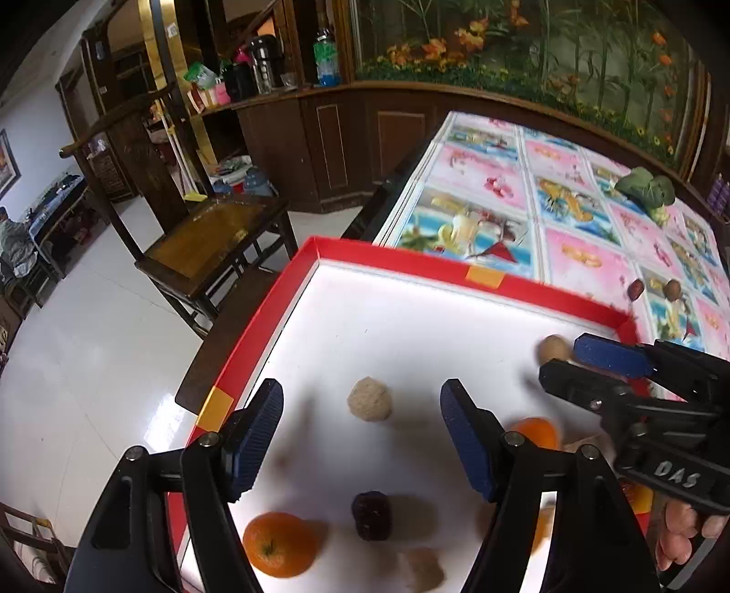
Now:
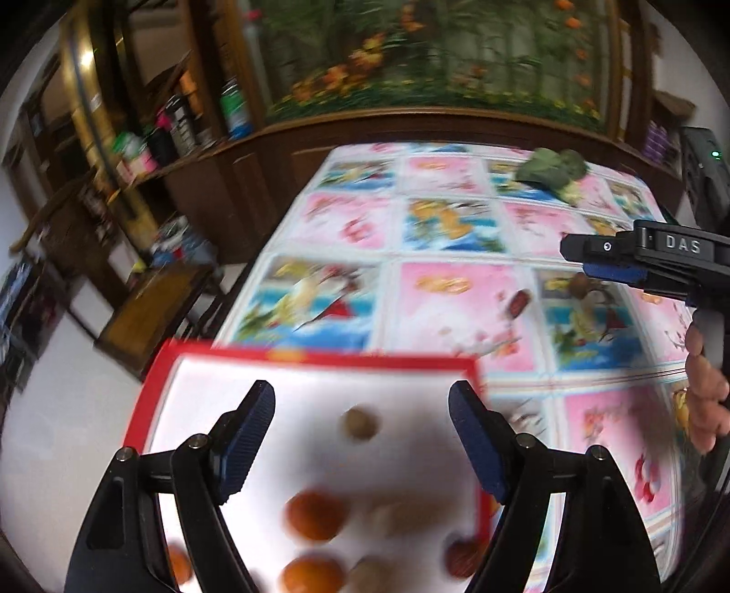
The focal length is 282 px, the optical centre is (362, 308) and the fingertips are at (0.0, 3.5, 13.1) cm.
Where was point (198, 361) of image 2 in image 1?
[343, 267]
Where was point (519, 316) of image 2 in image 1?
[636, 300]
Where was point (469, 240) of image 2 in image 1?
[592, 226]
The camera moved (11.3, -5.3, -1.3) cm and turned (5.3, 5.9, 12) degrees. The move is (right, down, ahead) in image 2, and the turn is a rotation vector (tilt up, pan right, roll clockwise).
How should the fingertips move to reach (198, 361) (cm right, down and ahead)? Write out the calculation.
Same point in image 1: (343, 267)
Lens distortion: too large to triangulate
Depth by eye: about 22.1 cm
Right of the camera: about -14.8 cm
Down from the camera: about 4.7 cm
From the fingertips = (right, down, depth) - fingertips = (-14.8, 4.7, 22.1) - (0.0, 3.5, 13.1) = (-14.8, 1.2, 9.0) cm
Between the fingers? no
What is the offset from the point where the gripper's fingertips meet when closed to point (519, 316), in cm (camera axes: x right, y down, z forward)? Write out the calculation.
Same point in image 1: (636, 300)
Lens distortion: too large to triangulate
Depth by eye: about 23.1 cm
Right of the camera: about 14.6 cm
Down from the camera: about 0.7 cm
From the fingertips = (right, down, depth) - fingertips = (14.6, 0.7, 23.1) - (0.0, 3.5, 13.1) = (14.6, -2.8, 10.0) cm
Between the fingers? no
